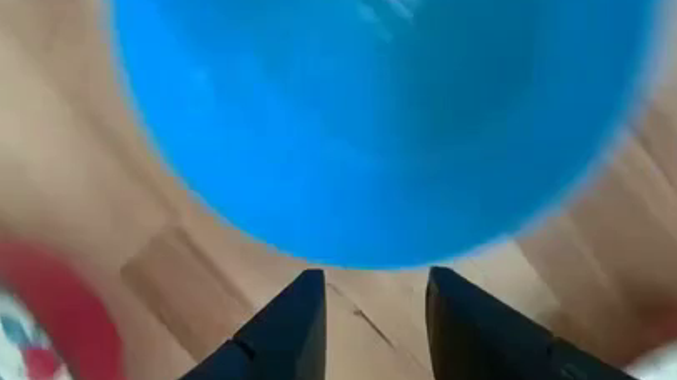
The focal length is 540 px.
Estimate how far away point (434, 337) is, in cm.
9.6
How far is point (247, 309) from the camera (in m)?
0.205
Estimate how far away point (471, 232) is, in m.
0.133
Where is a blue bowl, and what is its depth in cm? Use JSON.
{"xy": [384, 45], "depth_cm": 15.9}
